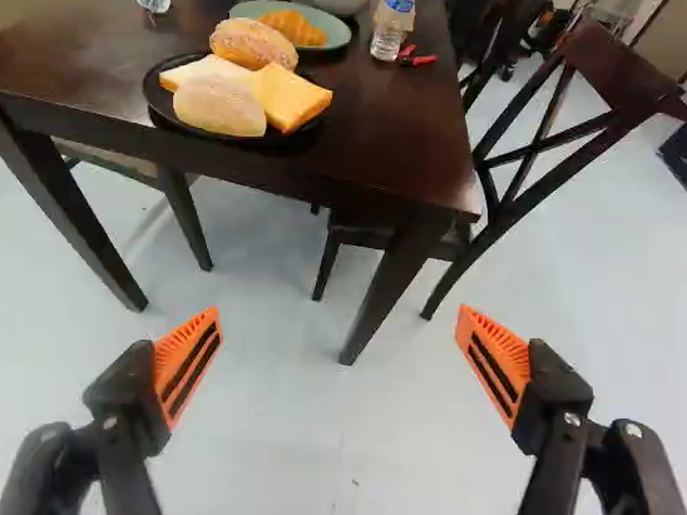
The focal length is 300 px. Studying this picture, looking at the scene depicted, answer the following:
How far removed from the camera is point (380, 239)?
0.781 metres

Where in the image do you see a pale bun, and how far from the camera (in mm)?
(222, 104), 340 mm

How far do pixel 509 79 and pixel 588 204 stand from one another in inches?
67.26

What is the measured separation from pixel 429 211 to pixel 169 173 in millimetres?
646

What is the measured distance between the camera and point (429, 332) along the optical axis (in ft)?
3.475

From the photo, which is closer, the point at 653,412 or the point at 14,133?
the point at 14,133

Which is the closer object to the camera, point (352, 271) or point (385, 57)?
point (385, 57)

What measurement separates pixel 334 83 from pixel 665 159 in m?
3.268

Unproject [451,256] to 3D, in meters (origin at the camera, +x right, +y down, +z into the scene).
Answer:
(0.289, -0.004, 0.812)

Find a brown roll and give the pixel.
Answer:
[255,44]

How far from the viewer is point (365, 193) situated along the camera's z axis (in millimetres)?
392

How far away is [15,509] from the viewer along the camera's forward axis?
0.078 metres

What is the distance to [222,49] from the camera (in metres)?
0.449

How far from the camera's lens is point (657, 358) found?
119.1cm

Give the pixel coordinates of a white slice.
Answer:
(196, 72)

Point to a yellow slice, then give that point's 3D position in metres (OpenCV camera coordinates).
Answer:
[292, 94], at (-0.071, -0.225, 0.411)

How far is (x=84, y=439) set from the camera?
0.104m

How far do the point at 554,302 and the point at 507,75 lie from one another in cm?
247.9

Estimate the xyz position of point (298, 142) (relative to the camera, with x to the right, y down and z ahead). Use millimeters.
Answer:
(-61, -157, 407)

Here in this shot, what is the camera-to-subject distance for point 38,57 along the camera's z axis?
41.2cm

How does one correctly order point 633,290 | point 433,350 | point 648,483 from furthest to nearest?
point 633,290, point 433,350, point 648,483
